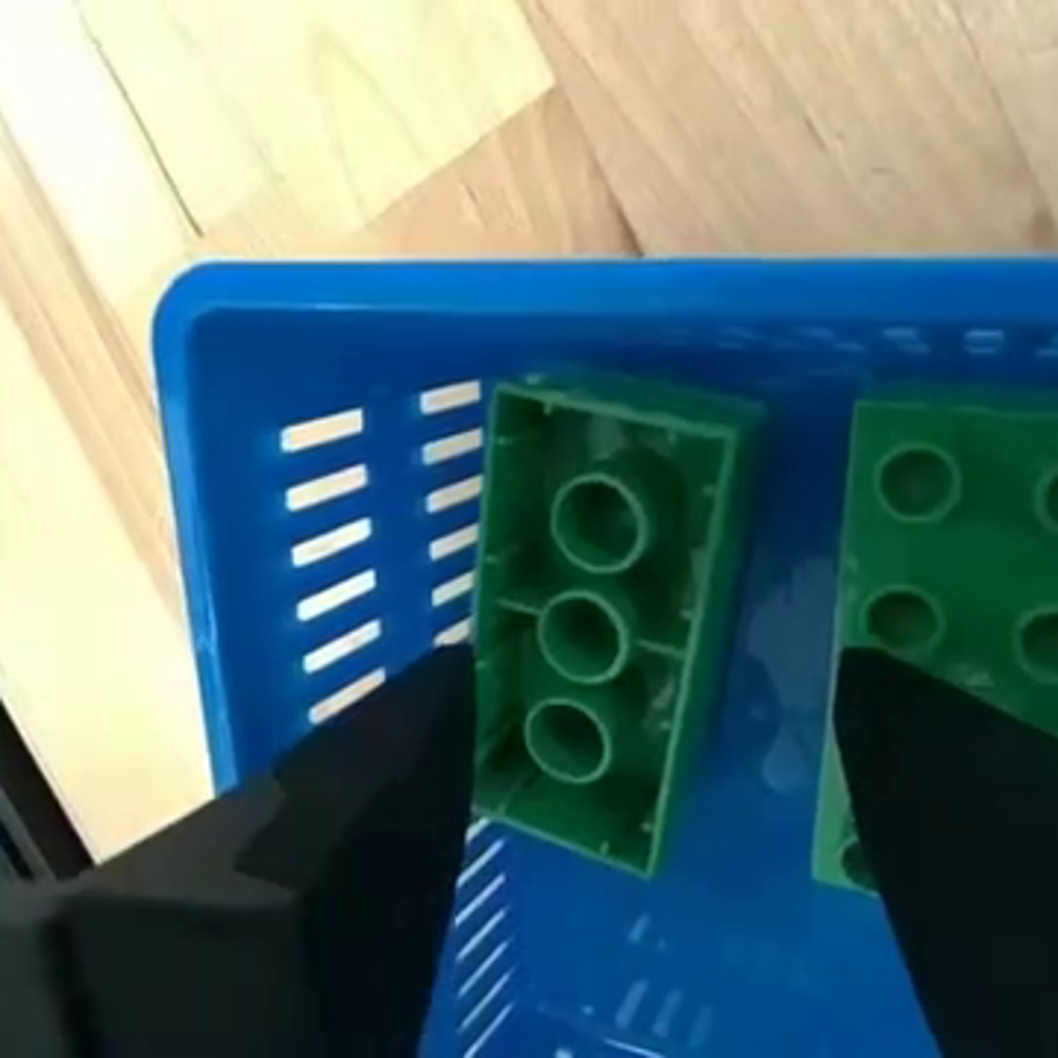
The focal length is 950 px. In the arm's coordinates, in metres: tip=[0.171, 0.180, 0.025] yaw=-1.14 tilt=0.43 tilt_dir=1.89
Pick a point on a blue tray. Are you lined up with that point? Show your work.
Blue tray: pixel (265, 354)
Spot straight below the gripper: (700, 632)
Gap right in the picture: about -0.038 m
Gap up in the picture: about 0.036 m
Picture right, in the arm's axes = (cos(yaw), sin(yaw)) = (cos(-1.14), sin(-1.14)) = (0.418, -0.909)
Picture up, in the arm's axes = (-sin(yaw), cos(yaw)) = (0.909, 0.418)
Move = gap right * picture right + gap up * picture up = -0.038 * (0.418, -0.909) + 0.036 * (0.909, 0.418) = (0.017, 0.050) m
Goal = tip + move = (0.171, 0.180) + (0.017, 0.050) = (0.188, 0.230) m
Length of the move = sqrt(0.017^2 + 0.050^2) = 0.053 m
Lined up (within 0.02 m)? 0.053 >= 0.02, so no
